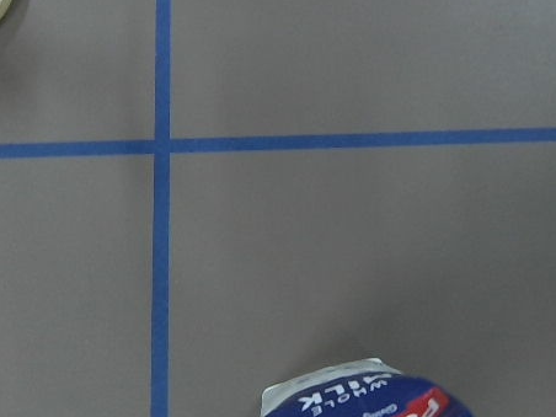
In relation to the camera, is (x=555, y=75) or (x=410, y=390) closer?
(x=410, y=390)

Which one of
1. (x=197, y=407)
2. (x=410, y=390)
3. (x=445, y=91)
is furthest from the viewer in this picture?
(x=445, y=91)

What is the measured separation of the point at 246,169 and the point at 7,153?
0.501 feet

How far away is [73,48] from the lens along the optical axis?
394 millimetres

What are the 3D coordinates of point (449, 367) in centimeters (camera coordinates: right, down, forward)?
(10.5, 9.7, 34.5)

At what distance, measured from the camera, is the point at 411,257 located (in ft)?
1.183

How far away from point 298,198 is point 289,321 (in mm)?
78

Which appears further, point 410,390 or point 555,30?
point 555,30

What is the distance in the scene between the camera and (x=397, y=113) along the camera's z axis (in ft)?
1.254

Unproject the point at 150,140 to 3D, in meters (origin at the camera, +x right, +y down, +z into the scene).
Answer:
(-0.083, -0.044, 0.379)

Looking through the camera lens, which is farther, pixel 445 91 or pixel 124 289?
pixel 445 91

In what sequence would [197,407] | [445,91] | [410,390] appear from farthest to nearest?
[445,91]
[197,407]
[410,390]

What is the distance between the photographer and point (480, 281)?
357 millimetres

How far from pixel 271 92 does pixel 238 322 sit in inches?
6.03

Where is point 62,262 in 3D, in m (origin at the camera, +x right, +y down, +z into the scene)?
(-0.133, 0.033, 0.362)

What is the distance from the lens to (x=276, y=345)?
1.147 feet

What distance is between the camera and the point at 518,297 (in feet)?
1.163

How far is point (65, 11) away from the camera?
0.400 metres

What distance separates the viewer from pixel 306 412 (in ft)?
0.754

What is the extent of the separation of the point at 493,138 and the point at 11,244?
0.318 metres

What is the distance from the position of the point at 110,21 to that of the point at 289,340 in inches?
9.69

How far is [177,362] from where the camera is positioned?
34.8 cm

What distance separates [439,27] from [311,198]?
0.154 metres
